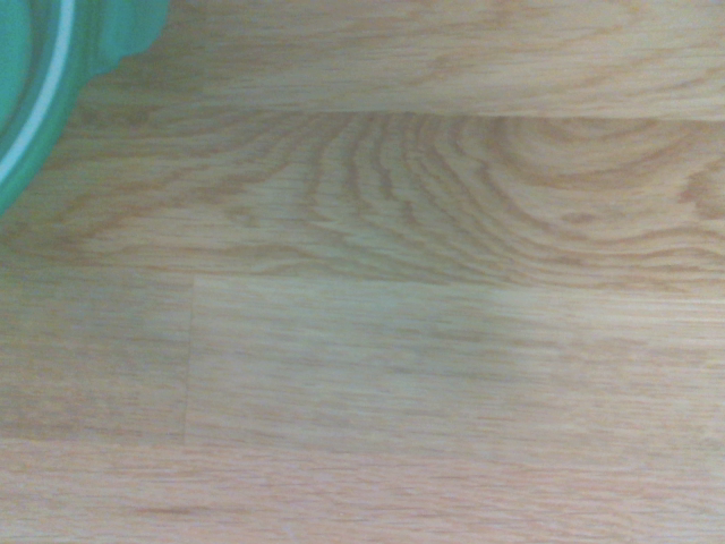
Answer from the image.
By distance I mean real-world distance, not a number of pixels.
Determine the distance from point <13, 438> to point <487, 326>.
about 144 millimetres
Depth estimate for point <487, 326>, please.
about 201 millimetres
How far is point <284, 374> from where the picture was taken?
about 203 millimetres
